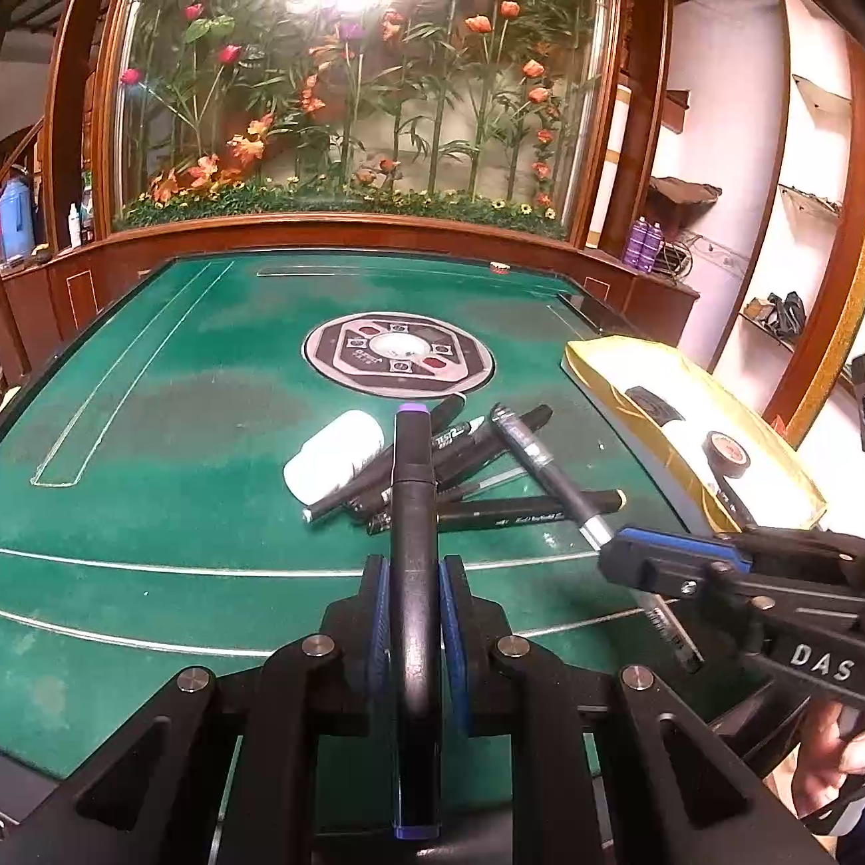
What is the distance between the white bottle located at (336, 456) and the green worktop located at (163, 466), measured point to point (centimetres)?
=> 13.0 centimeters
how long is the thing, the white bottle
Use centimetres.
=> 6.7 centimeters
Say which is more distant from the camera: the purple cap or the white bottle.
=> the white bottle
